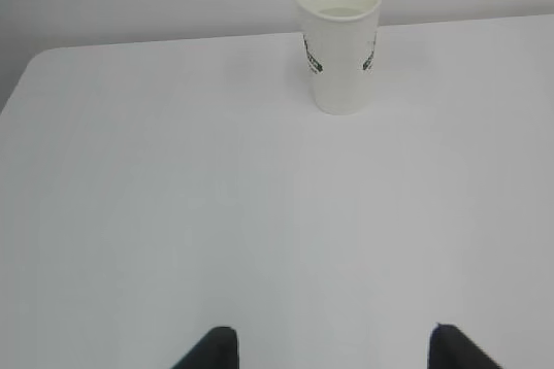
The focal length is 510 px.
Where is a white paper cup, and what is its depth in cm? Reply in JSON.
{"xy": [338, 28], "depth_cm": 43.8}
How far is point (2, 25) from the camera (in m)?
0.620
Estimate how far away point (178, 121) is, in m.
0.530
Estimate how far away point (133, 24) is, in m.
0.632
